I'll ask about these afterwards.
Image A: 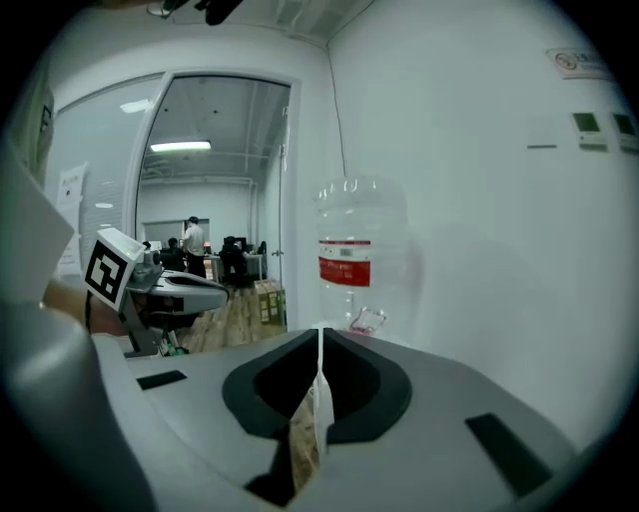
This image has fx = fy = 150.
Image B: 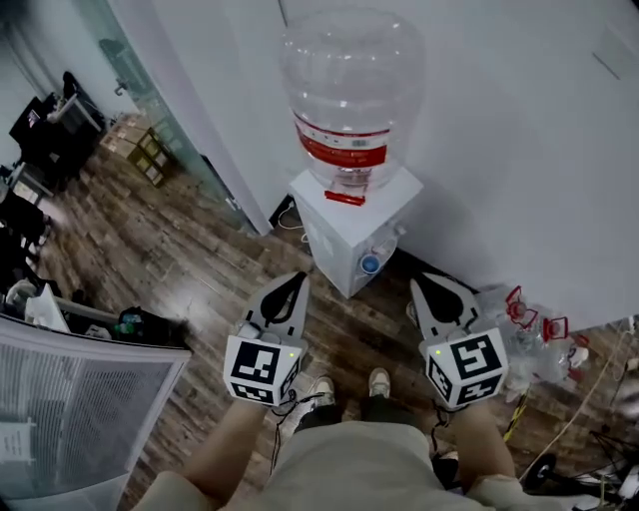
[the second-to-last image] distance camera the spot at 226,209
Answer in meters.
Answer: 3.50
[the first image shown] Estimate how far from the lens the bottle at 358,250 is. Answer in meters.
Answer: 0.31
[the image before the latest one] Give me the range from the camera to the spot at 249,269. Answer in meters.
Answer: 3.64
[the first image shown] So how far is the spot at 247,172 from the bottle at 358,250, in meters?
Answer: 4.37
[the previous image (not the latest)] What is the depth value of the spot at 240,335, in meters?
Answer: 1.60
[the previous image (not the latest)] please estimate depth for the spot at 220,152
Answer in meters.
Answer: 2.57
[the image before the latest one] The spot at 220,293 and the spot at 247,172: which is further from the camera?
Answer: spot at 247,172
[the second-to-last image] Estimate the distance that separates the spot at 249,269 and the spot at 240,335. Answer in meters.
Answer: 2.29
